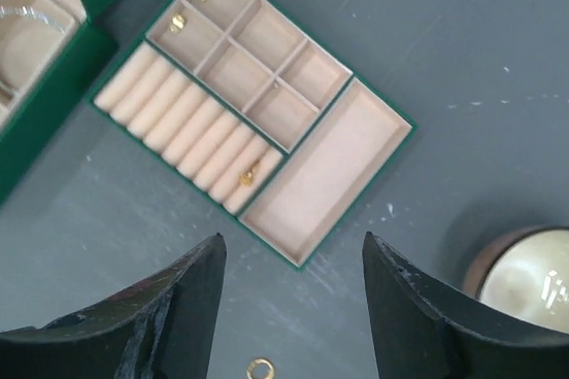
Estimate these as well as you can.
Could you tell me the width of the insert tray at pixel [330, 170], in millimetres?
Something like 150 mm.

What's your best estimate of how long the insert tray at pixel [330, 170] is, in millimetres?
close to 212 mm

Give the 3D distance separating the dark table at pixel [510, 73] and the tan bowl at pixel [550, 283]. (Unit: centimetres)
Just about 18.9 cm.

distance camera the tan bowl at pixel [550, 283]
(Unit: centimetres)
It's roughly 34.5 cm from the lens.

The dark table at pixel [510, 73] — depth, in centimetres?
The depth is 36.2 cm.

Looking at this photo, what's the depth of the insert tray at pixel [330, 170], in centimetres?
Estimated at 34.4 cm.

